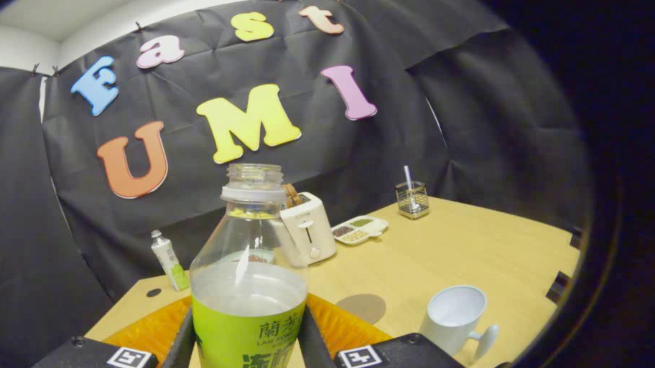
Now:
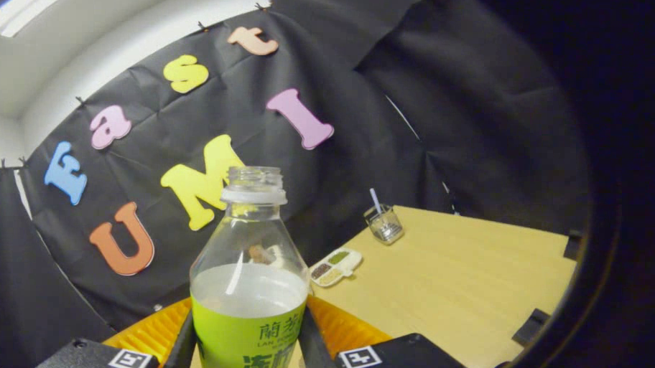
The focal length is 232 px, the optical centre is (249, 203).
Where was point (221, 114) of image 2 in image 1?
[276, 67]
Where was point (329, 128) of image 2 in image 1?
[373, 108]
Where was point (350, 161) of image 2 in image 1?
[382, 144]
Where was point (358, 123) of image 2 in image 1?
[396, 112]
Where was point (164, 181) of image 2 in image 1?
[200, 109]
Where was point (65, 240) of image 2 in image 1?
[69, 149]
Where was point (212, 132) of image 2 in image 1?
[263, 79]
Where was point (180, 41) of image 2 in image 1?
[254, 1]
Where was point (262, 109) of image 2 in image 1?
[316, 74]
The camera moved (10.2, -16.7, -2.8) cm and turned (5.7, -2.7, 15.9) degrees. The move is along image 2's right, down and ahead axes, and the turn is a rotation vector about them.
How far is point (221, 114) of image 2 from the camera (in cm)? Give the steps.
Same point in image 1: (276, 67)
Lens distortion: too large to triangulate
Depth by eye ≈ 90.8 cm
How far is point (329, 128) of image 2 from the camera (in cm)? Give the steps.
Same point in image 1: (373, 108)
Lens distortion: too large to triangulate
Depth by eye ≈ 86.1 cm
